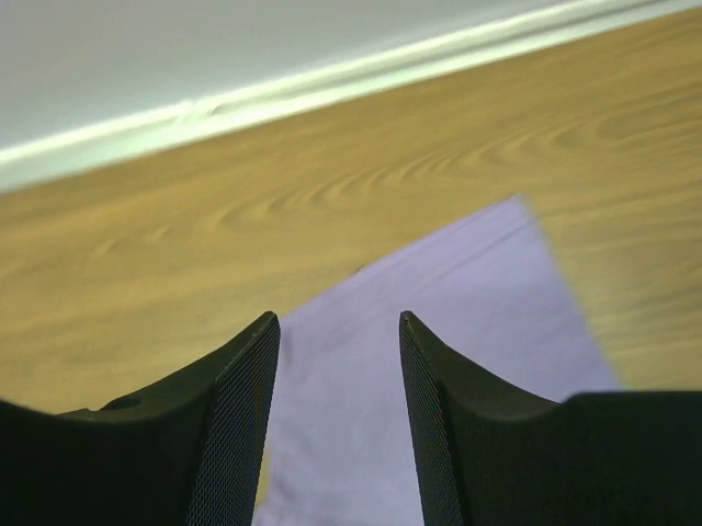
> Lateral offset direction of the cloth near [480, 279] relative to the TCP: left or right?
Right, no doubt.
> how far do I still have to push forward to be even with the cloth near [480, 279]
Around 0.073 meters to go.
